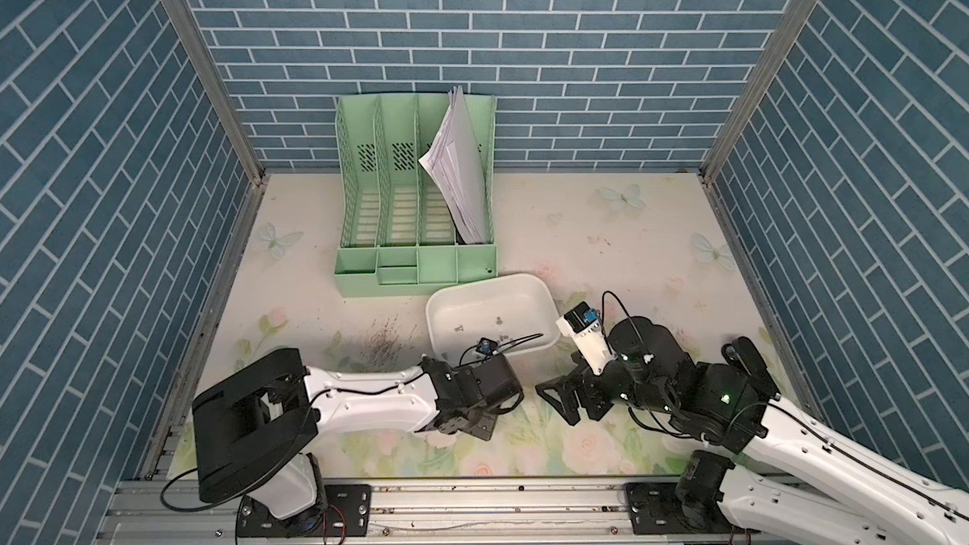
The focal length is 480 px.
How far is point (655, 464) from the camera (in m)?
0.800
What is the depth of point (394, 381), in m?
0.551
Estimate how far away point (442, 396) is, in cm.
60.6
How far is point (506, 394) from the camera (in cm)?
66.7
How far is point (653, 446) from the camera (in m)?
0.819
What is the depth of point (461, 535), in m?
0.738
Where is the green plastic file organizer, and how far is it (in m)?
(396, 232), 1.104 m
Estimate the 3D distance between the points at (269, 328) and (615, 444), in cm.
68.4
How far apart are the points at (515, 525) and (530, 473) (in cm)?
7.8
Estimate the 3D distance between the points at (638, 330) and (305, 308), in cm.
68.9
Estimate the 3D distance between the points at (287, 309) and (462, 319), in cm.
36.1
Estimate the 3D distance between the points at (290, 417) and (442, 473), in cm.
44.8
